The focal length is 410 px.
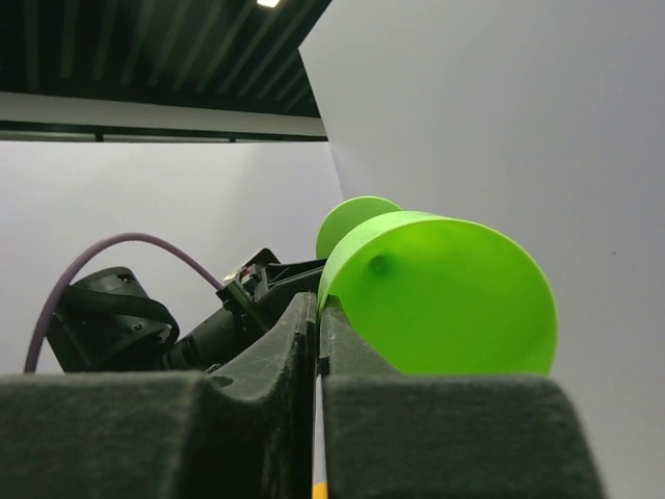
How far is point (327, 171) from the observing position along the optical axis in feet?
3.36

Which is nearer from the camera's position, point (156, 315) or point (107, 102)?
point (156, 315)

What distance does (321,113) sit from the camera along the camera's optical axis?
104.5 cm

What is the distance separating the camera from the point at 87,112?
2227 mm

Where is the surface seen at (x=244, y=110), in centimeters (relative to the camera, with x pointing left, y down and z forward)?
(62.2, -96.7, 277.1)

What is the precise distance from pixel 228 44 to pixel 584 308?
2.22 metres

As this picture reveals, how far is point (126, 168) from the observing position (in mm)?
764

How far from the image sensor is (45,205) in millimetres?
680

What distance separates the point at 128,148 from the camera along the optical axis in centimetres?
77.4

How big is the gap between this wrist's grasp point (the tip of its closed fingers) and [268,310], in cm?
9.4

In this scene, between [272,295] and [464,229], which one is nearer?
[464,229]

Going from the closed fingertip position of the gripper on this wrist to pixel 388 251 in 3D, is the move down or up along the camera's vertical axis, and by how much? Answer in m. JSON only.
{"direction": "up", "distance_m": 0.020}

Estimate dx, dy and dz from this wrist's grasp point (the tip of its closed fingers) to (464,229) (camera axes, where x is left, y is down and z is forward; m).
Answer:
(-0.061, -0.029, 0.024)

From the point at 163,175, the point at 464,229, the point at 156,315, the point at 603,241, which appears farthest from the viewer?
the point at 163,175

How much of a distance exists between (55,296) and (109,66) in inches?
91.34

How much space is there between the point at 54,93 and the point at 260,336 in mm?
2564

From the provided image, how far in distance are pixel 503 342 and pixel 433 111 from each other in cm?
67.1

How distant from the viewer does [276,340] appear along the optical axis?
98 millimetres

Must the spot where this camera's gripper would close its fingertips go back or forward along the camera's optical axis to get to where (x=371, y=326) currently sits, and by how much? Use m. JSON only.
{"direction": "forward", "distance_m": 0.043}

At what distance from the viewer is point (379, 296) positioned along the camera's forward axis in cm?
20.1

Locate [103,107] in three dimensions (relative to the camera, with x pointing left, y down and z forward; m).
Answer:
(1.314, -0.819, 2.277)

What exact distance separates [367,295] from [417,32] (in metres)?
0.72

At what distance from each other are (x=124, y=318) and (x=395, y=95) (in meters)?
0.71

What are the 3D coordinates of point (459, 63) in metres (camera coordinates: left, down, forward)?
(-0.215, -0.326, 0.699)

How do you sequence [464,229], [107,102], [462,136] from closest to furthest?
[464,229] < [462,136] < [107,102]

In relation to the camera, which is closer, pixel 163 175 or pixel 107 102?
pixel 163 175

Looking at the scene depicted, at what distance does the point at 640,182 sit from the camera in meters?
0.52
